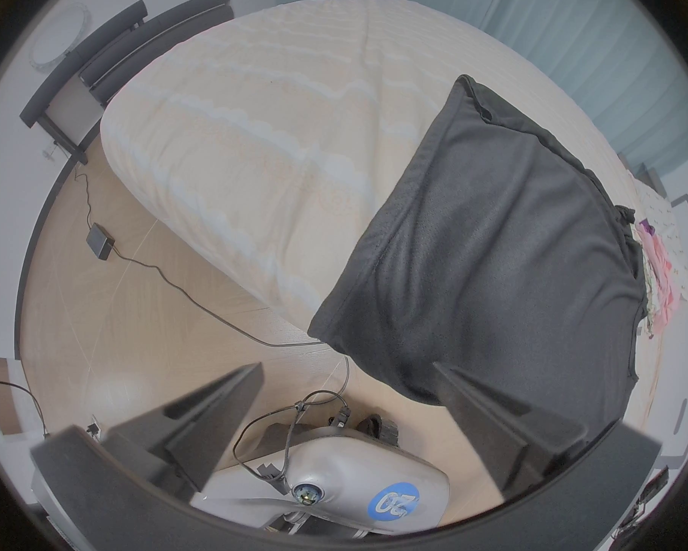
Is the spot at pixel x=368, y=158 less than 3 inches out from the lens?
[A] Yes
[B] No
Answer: [B]
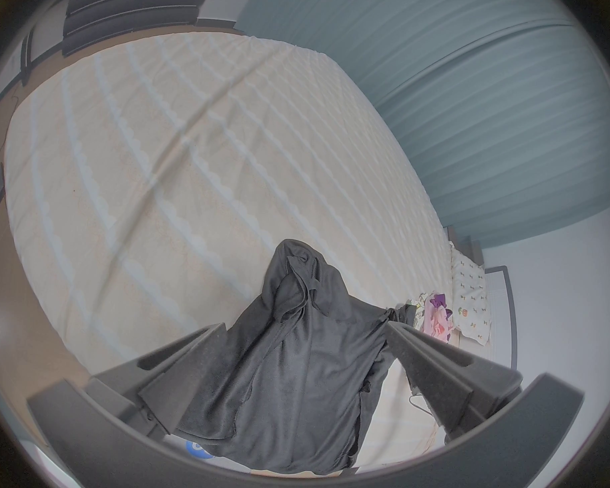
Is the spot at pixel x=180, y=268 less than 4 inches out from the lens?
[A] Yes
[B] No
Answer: [B]
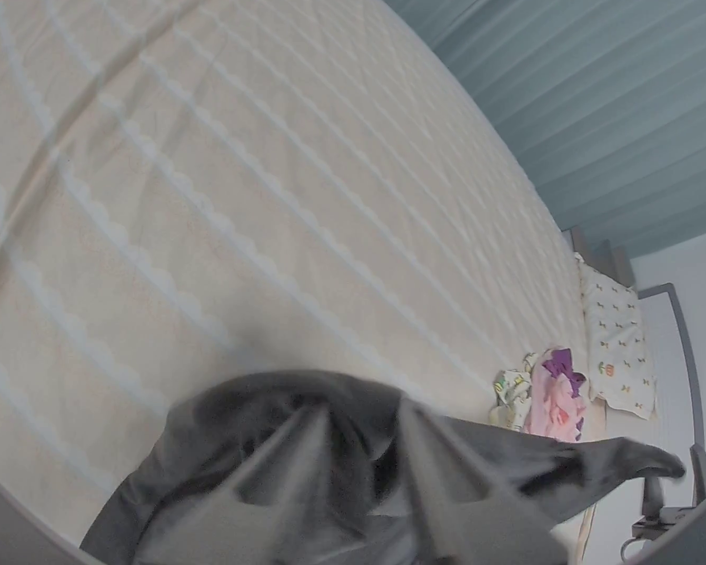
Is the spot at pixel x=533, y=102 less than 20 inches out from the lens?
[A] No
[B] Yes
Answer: [A]
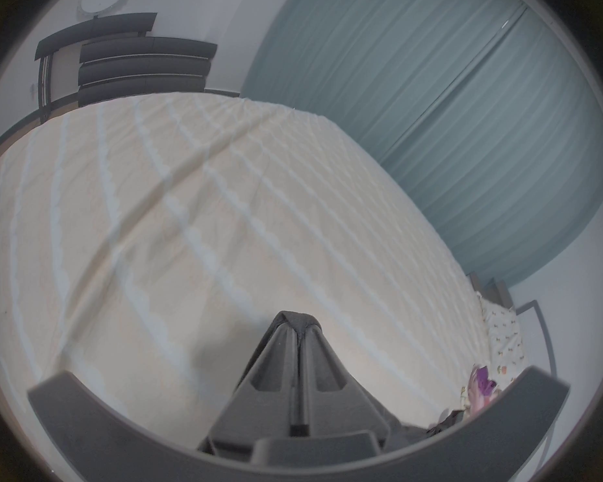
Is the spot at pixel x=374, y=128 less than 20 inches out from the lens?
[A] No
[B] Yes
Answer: [A]
